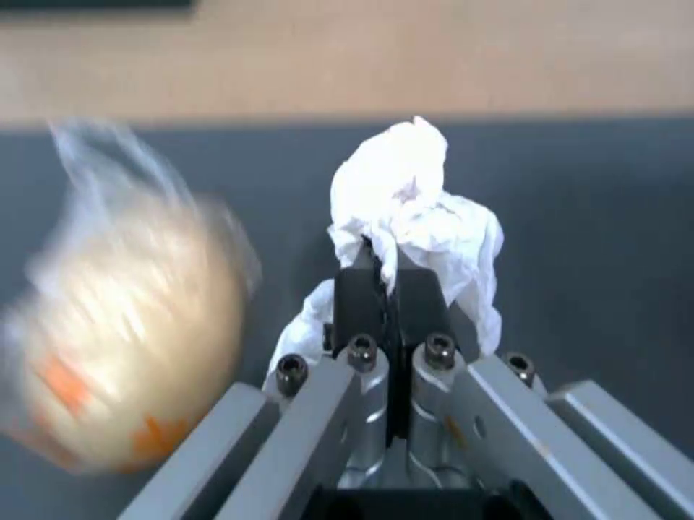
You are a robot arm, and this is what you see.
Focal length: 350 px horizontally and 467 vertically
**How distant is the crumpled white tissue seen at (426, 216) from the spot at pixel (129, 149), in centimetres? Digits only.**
20.4

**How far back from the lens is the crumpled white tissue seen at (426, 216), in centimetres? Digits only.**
14.2

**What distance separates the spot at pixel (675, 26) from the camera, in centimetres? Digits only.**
35.3

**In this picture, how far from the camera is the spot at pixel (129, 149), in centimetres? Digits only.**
23.4

